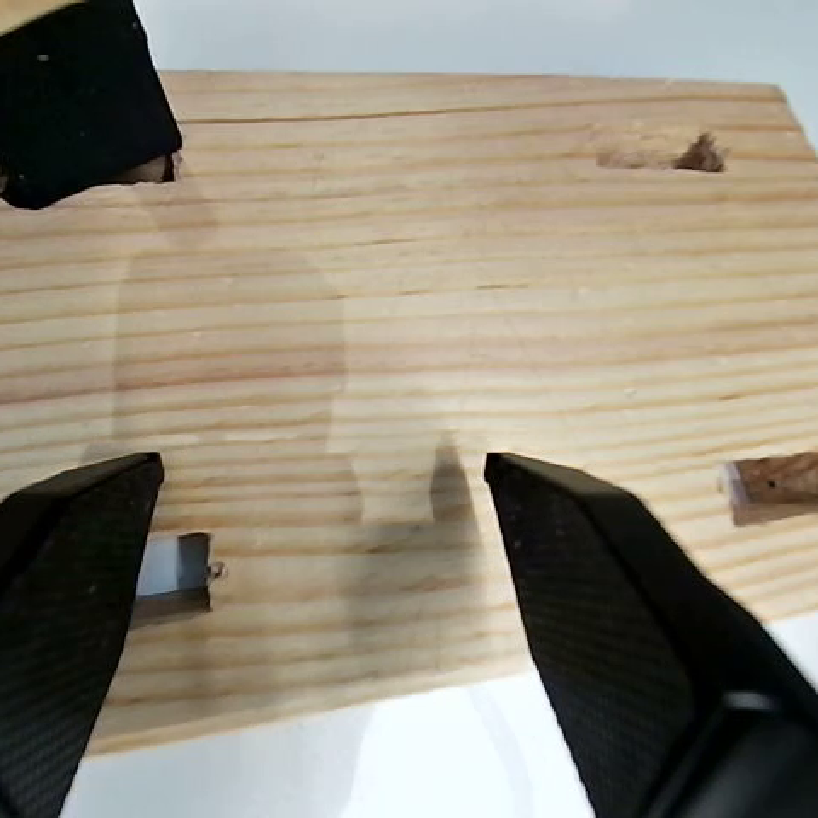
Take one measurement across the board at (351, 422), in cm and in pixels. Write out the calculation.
Actual span ≈ 14.7 cm
Edges: (351, 75), (351, 702)
Span in pixels = 702 − 75 = 627 px
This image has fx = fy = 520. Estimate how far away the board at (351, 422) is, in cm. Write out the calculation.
Distance = focal length × actual span / span in pixels = 520 × 14.7 / 627 = 12.2 cm
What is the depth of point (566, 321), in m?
0.125
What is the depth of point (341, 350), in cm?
11.6
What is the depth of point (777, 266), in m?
0.137
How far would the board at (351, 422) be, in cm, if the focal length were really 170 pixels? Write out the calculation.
Distance = focal length × actual span / span in pixels = 170 × 14.7 / 627 = 4.0 cm
